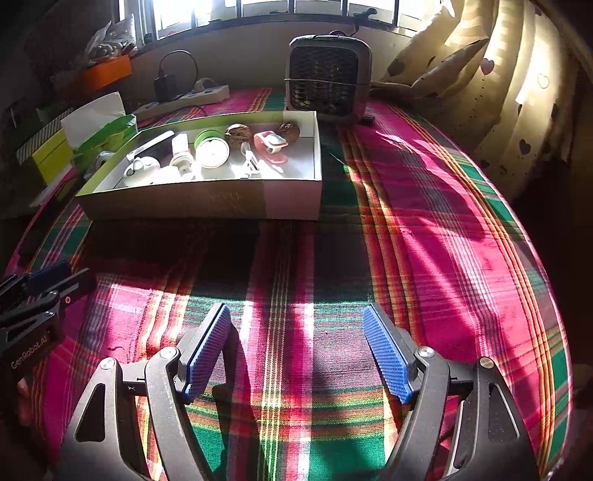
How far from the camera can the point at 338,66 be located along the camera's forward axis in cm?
21.5

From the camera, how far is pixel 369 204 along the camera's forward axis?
17.8 cm

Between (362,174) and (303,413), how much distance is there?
20.1cm

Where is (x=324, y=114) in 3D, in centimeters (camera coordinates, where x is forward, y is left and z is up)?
(27.1, -4.2, 18.3)

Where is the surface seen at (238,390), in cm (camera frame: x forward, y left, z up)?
(9.6, 2.8, -7.1)

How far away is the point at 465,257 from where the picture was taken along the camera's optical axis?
144 millimetres

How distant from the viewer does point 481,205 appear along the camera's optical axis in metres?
0.19

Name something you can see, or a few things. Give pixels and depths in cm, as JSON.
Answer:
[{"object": "green-rimmed disc", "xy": [212, 148], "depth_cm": 19.6}, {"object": "shallow green-and-white cardboard box", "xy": [208, 202], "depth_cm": 15.3}, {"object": "pink clip", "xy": [269, 143], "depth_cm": 20.4}]

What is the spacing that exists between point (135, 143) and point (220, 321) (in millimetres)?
281

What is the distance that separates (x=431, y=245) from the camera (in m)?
0.15

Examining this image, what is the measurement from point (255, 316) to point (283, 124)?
0.20 meters

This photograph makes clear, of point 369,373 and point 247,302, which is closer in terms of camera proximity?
point 369,373

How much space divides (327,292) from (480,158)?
749 millimetres

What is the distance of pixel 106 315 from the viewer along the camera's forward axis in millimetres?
116

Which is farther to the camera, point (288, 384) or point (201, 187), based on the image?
point (201, 187)

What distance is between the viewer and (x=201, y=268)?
142 mm

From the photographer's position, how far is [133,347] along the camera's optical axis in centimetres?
10.5

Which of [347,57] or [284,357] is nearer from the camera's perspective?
[284,357]
